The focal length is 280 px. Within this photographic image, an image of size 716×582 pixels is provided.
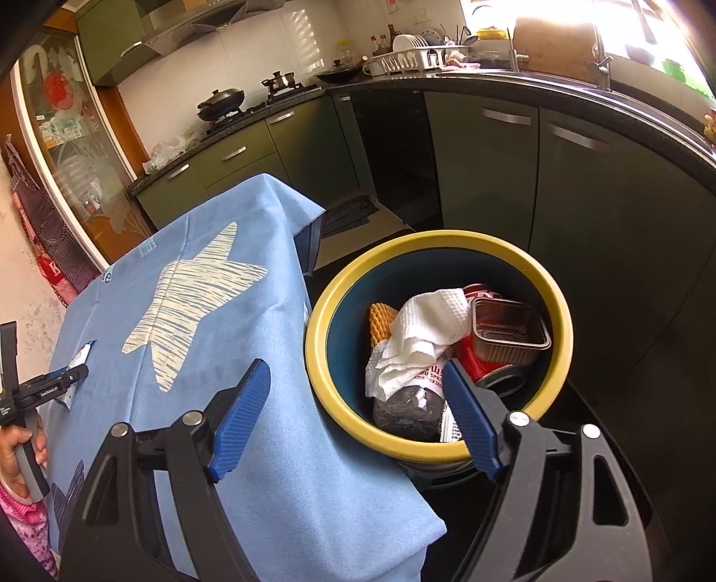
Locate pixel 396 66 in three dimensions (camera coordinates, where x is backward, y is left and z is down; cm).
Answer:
(-94.8, -19.6, -105.3)

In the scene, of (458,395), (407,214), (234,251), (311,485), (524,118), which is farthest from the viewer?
(407,214)

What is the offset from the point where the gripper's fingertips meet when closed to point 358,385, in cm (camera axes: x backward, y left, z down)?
(-13.7, -0.3, 5.7)

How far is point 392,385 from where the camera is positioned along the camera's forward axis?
0.220 m

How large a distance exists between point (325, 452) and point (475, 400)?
10.8cm

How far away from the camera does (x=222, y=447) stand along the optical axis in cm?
6.6

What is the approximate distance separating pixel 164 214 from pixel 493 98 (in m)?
1.659

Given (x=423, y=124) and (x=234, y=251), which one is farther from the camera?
(x=423, y=124)

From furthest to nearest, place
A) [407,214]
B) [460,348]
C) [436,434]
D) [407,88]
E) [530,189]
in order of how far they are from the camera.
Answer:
[407,214], [407,88], [530,189], [460,348], [436,434]

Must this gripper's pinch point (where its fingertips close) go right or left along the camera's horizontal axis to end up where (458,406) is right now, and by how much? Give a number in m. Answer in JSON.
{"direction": "right", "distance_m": 0.038}

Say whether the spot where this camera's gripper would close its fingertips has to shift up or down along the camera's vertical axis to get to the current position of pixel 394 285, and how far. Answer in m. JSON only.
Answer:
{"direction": "up", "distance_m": 0.045}

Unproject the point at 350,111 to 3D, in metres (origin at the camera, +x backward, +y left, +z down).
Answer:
(-1.145, 0.020, -0.898)

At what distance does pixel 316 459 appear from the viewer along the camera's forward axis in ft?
0.450

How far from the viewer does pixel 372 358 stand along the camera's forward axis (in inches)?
10.89

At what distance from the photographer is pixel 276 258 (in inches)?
10.30

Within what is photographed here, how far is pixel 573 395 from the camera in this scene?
592mm

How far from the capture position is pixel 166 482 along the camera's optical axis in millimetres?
122

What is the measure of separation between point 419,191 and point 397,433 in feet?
3.187

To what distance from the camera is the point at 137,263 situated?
0.371m

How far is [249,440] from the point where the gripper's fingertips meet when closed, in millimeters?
80

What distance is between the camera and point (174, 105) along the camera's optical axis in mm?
1248

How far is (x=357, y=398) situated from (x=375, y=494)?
4.42 inches

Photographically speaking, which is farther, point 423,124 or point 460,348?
point 423,124

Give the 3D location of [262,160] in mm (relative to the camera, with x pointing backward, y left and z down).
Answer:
(-1352, 519, -742)

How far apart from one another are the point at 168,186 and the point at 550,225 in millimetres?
1713

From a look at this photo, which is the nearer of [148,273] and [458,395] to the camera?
[458,395]

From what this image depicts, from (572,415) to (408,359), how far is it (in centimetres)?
73.9
